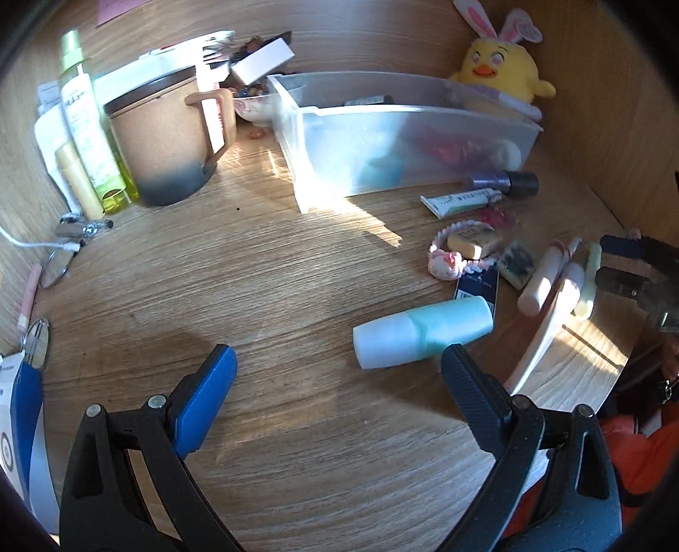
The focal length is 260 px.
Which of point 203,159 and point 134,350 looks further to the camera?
point 203,159

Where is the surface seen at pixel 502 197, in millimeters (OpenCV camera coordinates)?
(145, -70, 194)

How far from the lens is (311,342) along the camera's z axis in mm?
127

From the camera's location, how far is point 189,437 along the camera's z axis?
0.060m

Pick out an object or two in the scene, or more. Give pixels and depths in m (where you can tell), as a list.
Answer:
- pink bracelet [449, 259]
- wood-grain worktop [263, 271]: 0.153 m
- green bottle [88, 127]
- lidded brown mug [169, 144]: 0.152 m
- clear plastic bin [407, 144]
- mint-and-white bottle [424, 331]: 0.113 m

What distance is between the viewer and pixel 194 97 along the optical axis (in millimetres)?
143

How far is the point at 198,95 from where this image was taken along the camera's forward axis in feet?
0.469

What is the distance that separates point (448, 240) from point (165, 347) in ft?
0.610

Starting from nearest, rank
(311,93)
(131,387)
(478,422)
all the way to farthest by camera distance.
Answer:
(478,422)
(131,387)
(311,93)

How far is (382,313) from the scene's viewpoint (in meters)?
0.138

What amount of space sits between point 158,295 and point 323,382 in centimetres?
12.0

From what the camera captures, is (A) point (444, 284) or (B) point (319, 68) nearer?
(A) point (444, 284)

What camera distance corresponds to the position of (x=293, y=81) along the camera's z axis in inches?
8.91

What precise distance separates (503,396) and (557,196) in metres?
0.305

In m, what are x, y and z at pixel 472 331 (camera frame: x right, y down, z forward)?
(0.065, 0.027, 0.114)

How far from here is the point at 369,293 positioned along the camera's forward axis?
14.5cm

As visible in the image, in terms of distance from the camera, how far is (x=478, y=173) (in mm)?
199

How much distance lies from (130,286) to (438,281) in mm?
210
